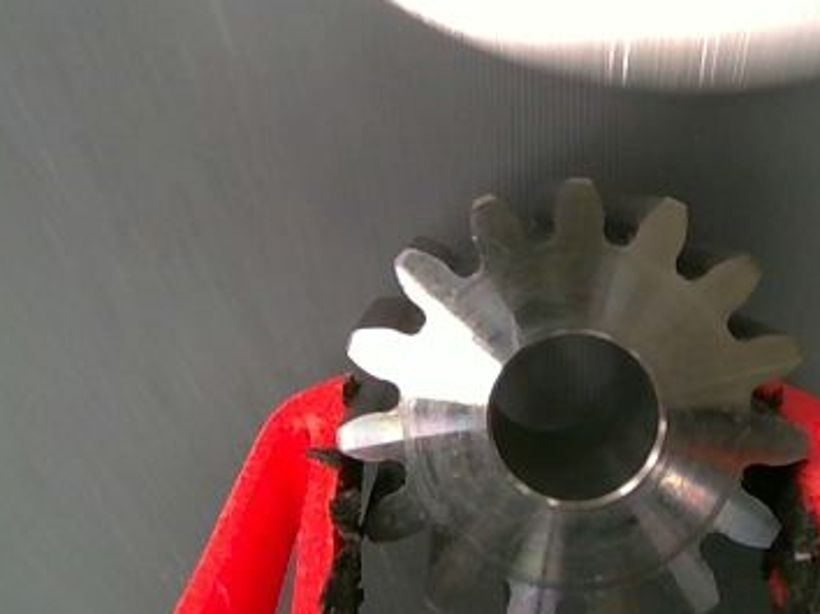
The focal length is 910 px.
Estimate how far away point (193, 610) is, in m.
0.067
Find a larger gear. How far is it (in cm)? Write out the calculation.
Pixel: (626, 401)
Edge pixels: (491, 576), (681, 205)
Apparent size = √((681 - 491)² + (576 - 205)²) = 417 px
Physical size ≈ 3.7 cm
Depth = focal length × physical size / apparent size = 910 × 3.7 / 417 = 8.1 cm
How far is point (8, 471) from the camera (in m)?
0.121
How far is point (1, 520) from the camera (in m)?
0.121
